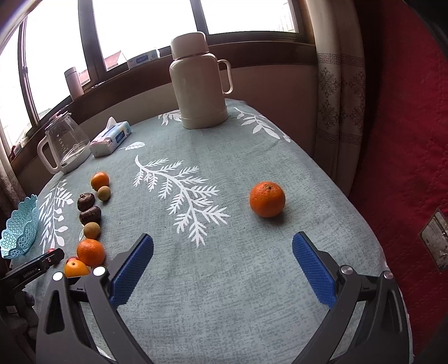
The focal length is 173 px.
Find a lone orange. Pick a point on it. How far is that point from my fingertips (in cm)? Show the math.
Where the fingertips would meet: pixel (224, 232), depth ≈ 12.9 cm
Lone orange: pixel (267, 198), depth ≈ 16.9 cm
Ahead = object depth - fingertip depth = 16.9 - 12.9 = 4.0 cm
Right of the fingertips ≈ 4.4 cm
Down from the fingertips ≈ -2.3 cm
Total distance = √(ahead² + right² + down²) = √(4.0² + 4.4² + (-2.3)²) = 6.4 cm
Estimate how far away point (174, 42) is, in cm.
28.6
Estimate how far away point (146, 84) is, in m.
0.54
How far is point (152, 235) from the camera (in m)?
0.19
